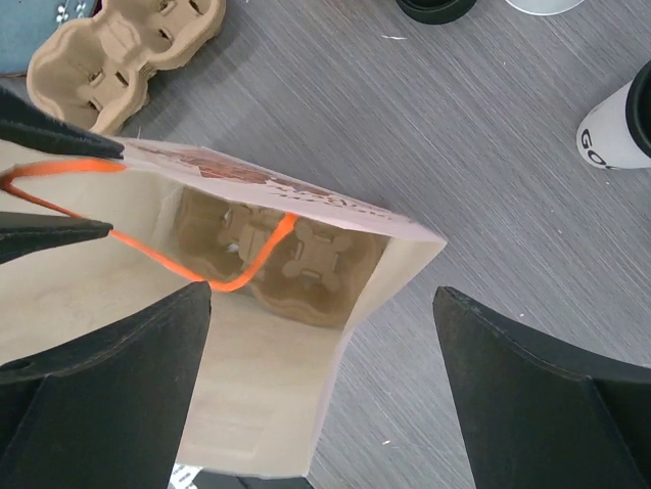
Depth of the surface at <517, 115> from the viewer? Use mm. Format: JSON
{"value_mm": 392}

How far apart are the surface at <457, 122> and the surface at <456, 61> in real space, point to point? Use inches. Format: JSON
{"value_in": 2.4}

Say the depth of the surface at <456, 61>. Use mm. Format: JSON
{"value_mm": 397}

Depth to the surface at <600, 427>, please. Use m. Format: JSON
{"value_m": 0.059}

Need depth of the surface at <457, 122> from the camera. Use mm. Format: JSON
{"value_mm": 399}

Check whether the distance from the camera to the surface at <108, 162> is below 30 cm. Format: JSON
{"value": true}

